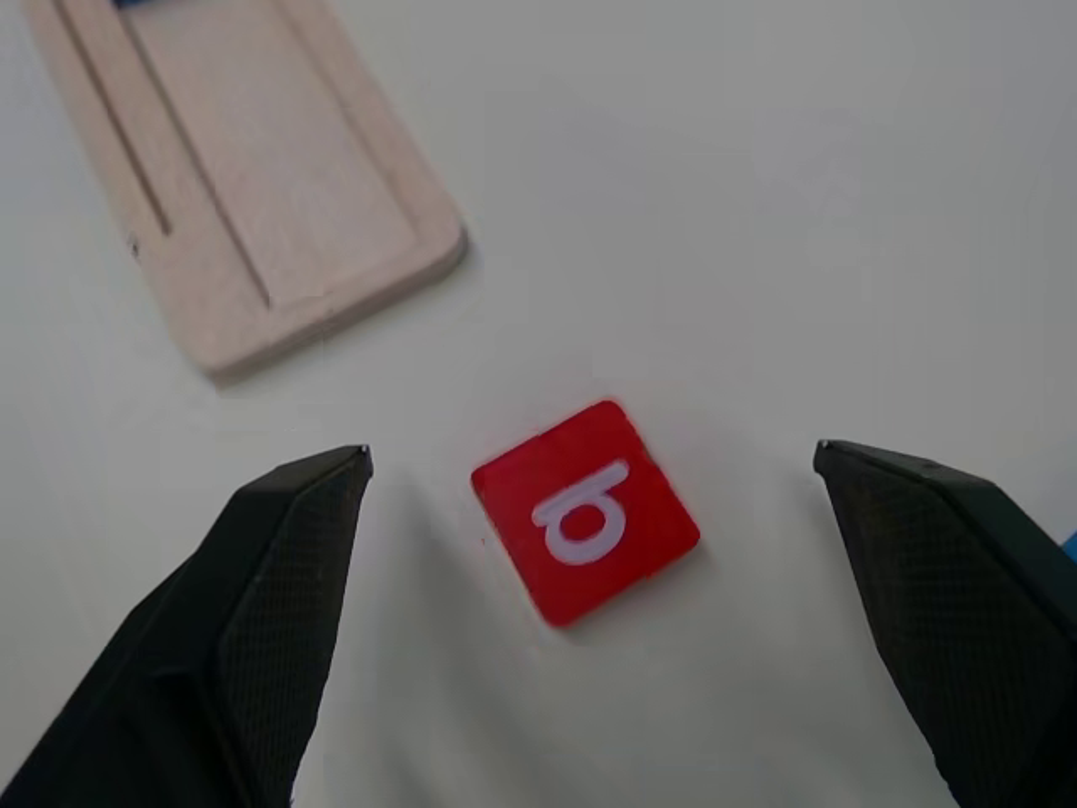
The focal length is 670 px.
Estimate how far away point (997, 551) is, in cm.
6.5
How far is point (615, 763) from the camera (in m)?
0.107
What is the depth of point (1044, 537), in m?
0.067
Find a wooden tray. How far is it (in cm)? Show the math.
Location: (278, 202)
Endpoints: (110, 198), (366, 74)
Apparent span = √((366 − 110)² + (198 − 74)²) = 284 px
True span ≈ 6.2 cm
Depth = focal length × true span ÷ apparent span = 670 × 6.2 ÷ 284 = 14.6 cm
